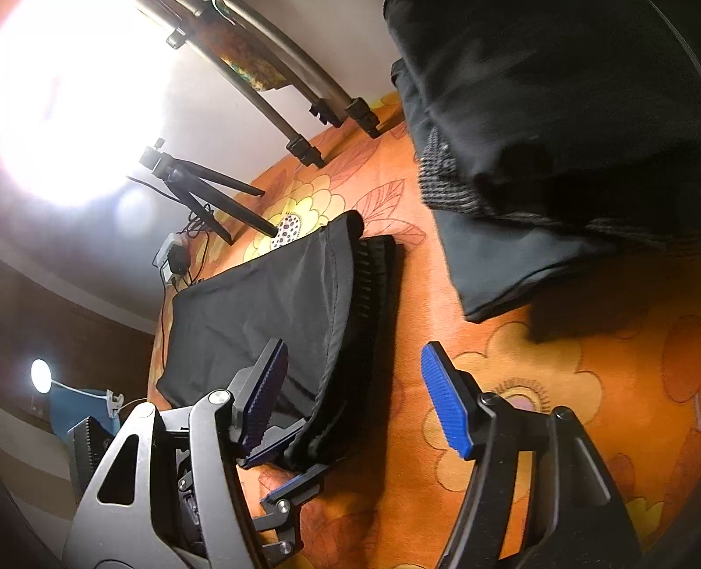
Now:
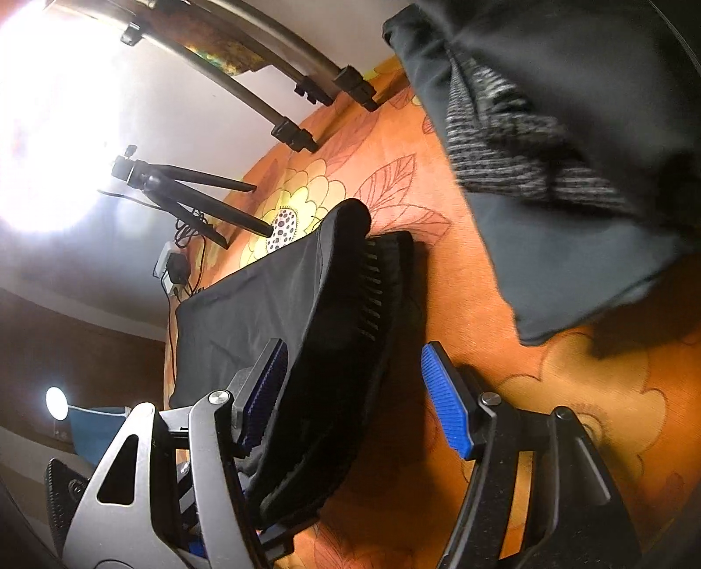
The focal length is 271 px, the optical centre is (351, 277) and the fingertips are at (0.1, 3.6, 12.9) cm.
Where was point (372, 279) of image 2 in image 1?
[363, 271]
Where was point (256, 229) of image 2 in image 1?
[263, 228]
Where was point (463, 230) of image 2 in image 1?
[435, 241]
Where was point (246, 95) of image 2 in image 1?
[268, 109]
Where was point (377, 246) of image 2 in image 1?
[368, 246]
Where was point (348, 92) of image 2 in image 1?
[356, 120]
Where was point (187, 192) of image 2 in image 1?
[205, 188]
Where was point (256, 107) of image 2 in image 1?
[275, 121]
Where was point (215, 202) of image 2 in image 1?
[229, 200]
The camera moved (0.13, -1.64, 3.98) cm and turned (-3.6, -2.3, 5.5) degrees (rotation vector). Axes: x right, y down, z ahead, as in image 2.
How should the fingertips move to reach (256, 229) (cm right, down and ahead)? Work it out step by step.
Same point in image 1: (263, 228)
Lens distortion: small
With the camera's turn undone = (263, 228) rotated by (3.6, 2.3, -5.5) degrees = (269, 219)
Parallax in x = 269 − 256 = 13 px
Pixels from centre = 269 − 351 = -82 px
Depth = (focal length × move right − pixels from centre × move ahead) ÷ parallax = (271 × 0.13 − (-82) × 3.98) ÷ 13 = (35.23 − (-326.36)) ÷ 13 = 361.59 ÷ 13 = 27.8 cm
Right of the camera ≈ -10.3 cm
Down from the camera ≈ -5.2 cm
From the fingertips = (right, down, depth) − fingertips = (-10.3, -5.2, 27.8) − (0.1, 3.6, 12.9) = (-10.4, -8.8, 14.9) cm
Would closing now pinch that exact spot? no
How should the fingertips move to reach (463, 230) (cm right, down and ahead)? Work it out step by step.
Same point in image 1: (435, 241)
Lens distortion: too large to triangulate
Depth by eye ≈ 13.4 cm
Right of the camera ≈ 6.0 cm
Down from the camera ≈ -2.5 cm
From the fingertips = (right, down, depth) − fingertips = (6.0, -2.5, 13.4) − (0.1, 3.6, 12.9) = (5.9, -6.1, 0.5) cm
Would closing now pinch that exact spot? no
